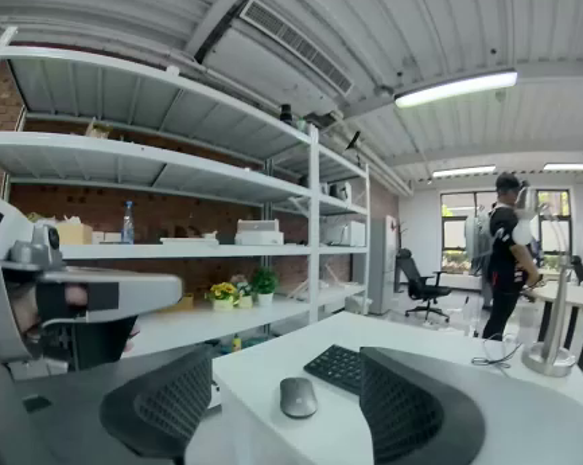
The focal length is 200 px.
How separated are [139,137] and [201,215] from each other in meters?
0.760

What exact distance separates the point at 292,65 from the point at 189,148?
118.0 cm

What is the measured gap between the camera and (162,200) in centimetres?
134.2

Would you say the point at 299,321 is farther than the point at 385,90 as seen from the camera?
Yes

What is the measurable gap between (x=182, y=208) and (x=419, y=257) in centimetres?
557.4

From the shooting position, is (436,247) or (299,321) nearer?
(299,321)

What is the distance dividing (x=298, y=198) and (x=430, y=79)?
2025mm

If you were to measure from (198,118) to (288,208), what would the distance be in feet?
4.004

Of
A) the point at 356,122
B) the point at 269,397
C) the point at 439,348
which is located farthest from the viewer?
the point at 356,122

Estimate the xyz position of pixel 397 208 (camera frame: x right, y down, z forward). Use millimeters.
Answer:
(2967, -677, 5390)

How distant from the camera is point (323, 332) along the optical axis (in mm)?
614

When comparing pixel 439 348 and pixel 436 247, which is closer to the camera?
pixel 439 348

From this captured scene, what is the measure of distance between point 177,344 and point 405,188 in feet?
17.400

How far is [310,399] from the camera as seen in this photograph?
292 mm

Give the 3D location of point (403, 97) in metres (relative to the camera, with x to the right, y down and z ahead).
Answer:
(1.087, -1.321, 1.677)

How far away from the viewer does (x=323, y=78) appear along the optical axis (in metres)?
1.758

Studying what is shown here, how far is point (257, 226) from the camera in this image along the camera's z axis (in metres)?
1.267

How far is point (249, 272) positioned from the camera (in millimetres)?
1873

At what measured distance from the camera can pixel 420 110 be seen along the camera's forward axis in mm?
2377

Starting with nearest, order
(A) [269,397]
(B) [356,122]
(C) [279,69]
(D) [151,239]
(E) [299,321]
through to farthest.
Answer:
(A) [269,397]
(D) [151,239]
(C) [279,69]
(E) [299,321]
(B) [356,122]

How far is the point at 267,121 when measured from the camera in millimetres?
1231

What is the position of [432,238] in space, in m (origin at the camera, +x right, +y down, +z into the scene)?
(3.704, 0.122, 4.803)

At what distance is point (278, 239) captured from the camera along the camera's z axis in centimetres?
127.4
